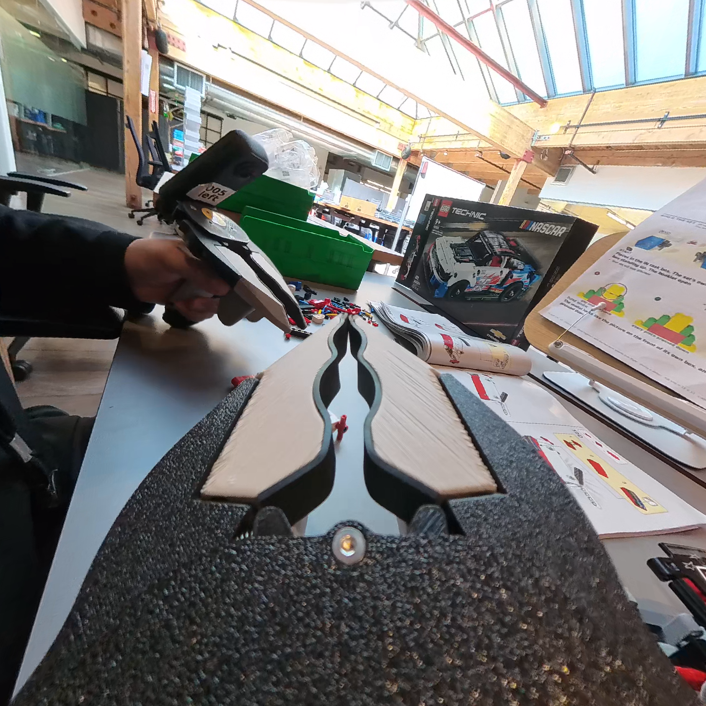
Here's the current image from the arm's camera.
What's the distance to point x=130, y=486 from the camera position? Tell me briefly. Point x=130, y=486 is at a depth of 6.9 inches.
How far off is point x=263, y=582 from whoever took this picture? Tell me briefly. Point x=263, y=582 sits 1.9 inches from the camera.
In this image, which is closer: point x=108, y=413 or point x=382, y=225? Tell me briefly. Between point x=108, y=413 and point x=382, y=225, the one that comes first in depth is point x=108, y=413.
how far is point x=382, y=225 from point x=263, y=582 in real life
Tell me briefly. The 3D distance between point x=263, y=582 and point x=382, y=225 comes to 147.1 inches.
